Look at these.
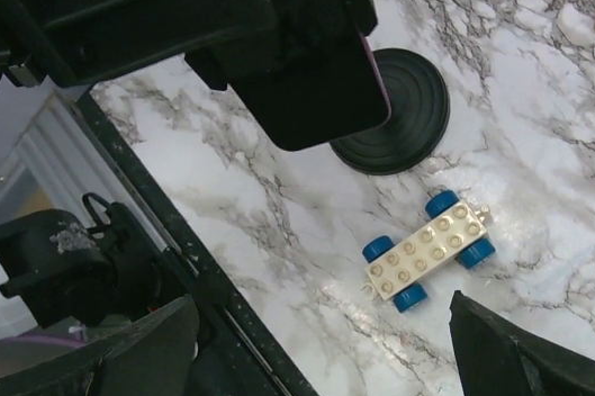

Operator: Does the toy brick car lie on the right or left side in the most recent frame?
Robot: right
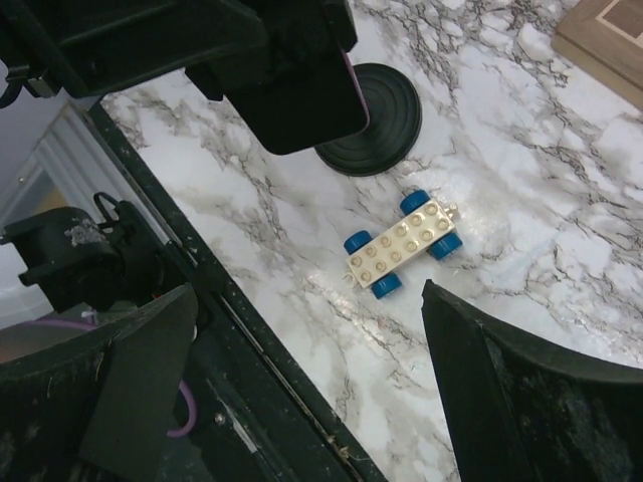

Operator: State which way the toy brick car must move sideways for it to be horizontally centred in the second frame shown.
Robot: left
